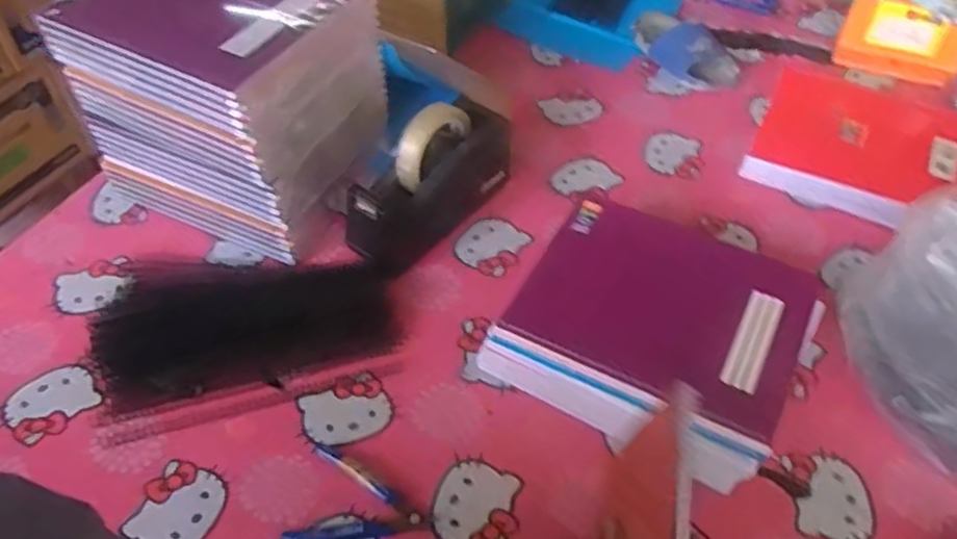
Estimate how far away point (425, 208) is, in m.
0.786
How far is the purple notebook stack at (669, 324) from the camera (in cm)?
72.3
